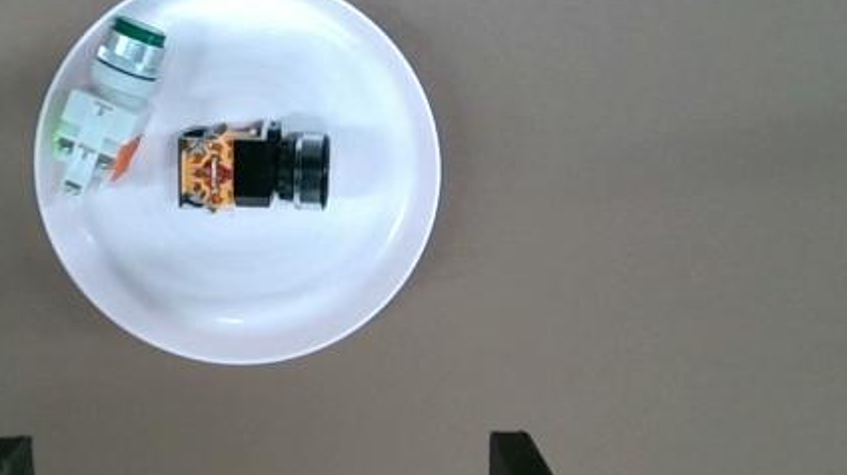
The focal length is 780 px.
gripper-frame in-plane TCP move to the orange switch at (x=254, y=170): 1.3cm left and 3.8cm up.
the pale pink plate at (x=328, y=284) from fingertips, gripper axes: 2.1cm right, 2.2cm down and 21.3cm forward.
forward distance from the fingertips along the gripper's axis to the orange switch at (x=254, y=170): 18.0cm.
